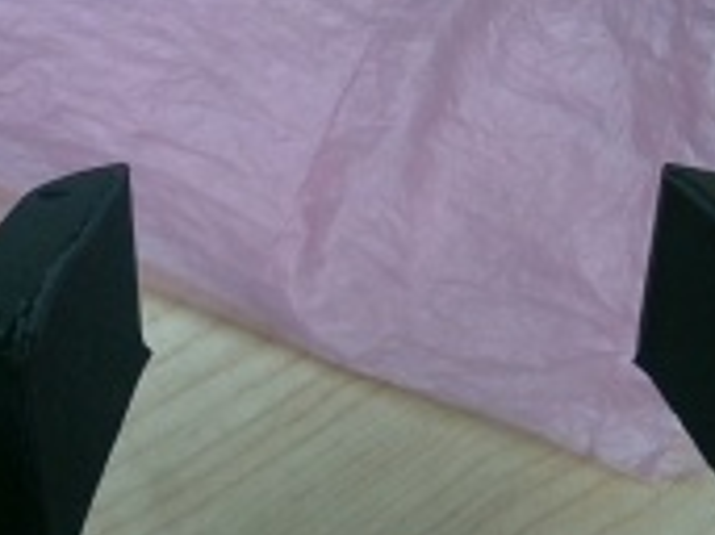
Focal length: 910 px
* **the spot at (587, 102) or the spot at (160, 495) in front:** The spot at (160, 495)
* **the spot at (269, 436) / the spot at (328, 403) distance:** 1.2 centimeters
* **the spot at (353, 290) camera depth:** 17.3 centimeters
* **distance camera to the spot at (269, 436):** 15.8 centimeters
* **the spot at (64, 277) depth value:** 8.2 centimeters
